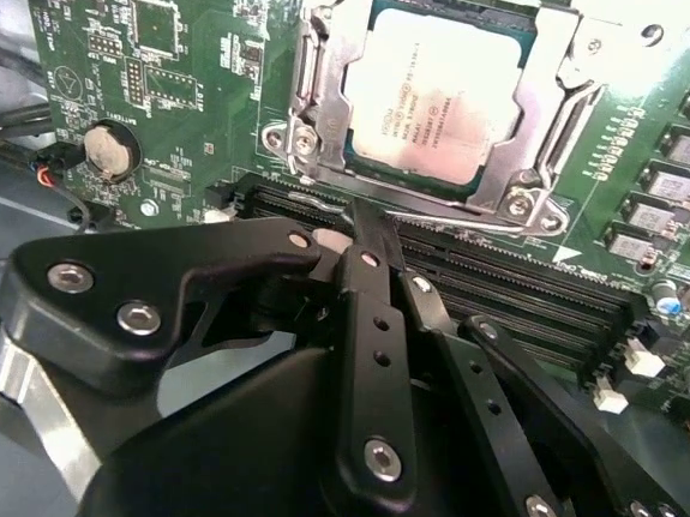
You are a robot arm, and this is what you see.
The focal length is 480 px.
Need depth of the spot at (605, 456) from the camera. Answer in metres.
0.091 metres or so.

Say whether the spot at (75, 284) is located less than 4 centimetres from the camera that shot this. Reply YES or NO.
NO.

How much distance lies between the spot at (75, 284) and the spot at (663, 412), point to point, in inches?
About 8.0 inches, straight-line.

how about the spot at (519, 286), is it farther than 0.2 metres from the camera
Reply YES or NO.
NO.

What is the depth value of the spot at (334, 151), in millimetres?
Approximately 152 millimetres.

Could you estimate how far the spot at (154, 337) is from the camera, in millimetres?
It's roughly 71 millimetres from the lens.

